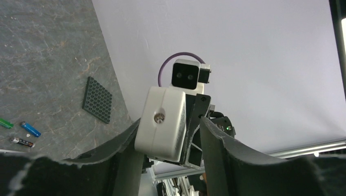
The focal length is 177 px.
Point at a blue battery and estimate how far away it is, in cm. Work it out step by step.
Pixel: (31, 129)
Edge pixels: (22, 123), (39, 136)
Apparent size = sqrt((39 - 22)^2 + (136 - 123)^2) = 21 px
Actual size: about 4.2 cm
Depth = focal length * actual size / apparent size = 177 * 4.2 / 21 = 35.4 cm
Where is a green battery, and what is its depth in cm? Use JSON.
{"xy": [5, 123], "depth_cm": 32.4}
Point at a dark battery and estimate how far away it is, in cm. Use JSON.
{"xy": [22, 142], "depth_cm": 34.3}
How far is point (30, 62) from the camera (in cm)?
41.0
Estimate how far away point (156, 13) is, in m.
0.80
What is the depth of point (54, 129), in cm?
42.6
